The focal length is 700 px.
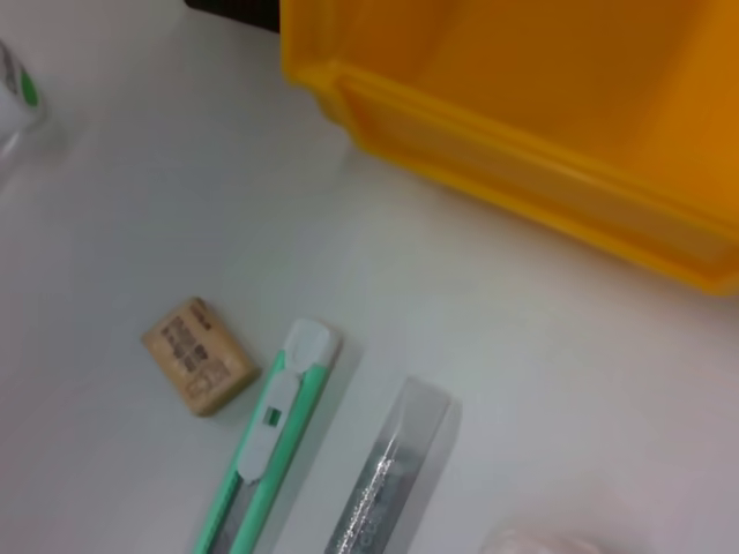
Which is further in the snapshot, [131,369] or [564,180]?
[131,369]

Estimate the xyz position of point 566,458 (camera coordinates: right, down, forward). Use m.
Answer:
(0.054, 0.051, 0.200)

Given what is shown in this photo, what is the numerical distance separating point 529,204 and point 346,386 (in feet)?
0.253

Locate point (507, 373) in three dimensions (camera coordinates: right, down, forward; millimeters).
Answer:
(39, 28, 209)

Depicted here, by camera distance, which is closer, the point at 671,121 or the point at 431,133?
the point at 431,133

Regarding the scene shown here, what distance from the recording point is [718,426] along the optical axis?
19.7cm

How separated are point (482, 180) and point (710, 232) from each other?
2.36 inches

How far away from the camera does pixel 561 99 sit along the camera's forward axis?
0.226m

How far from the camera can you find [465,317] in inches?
8.47

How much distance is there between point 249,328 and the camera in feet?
0.735

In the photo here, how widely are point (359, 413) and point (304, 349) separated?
2.6 cm

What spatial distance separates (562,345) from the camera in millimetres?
209

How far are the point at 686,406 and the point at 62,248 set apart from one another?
20.4 cm

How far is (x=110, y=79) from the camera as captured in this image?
256 millimetres

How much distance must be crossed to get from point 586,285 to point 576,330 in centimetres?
1.4

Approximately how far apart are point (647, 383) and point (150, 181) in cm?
17.3

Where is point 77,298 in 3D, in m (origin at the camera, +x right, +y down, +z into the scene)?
(-0.100, 0.007, 0.235)

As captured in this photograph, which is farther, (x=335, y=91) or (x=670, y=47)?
(x=670, y=47)

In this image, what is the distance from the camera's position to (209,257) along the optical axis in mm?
232

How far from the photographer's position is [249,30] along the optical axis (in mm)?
253

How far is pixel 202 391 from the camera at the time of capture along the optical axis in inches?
8.23
